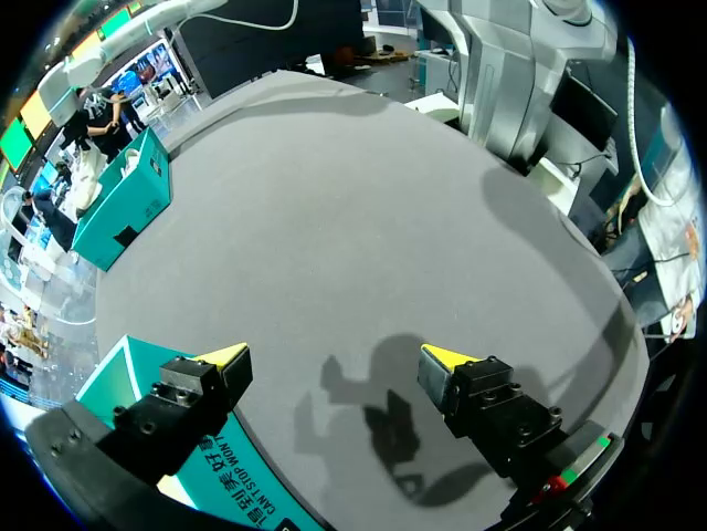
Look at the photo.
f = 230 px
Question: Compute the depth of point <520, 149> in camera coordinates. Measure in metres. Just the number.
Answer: 0.570

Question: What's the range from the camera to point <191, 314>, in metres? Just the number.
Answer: 0.301

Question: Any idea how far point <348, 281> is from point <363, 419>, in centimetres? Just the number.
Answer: 16.9

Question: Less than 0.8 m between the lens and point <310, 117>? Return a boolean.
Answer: True

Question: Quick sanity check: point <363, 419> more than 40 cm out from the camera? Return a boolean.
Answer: False

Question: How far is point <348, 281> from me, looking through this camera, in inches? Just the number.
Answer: 11.5

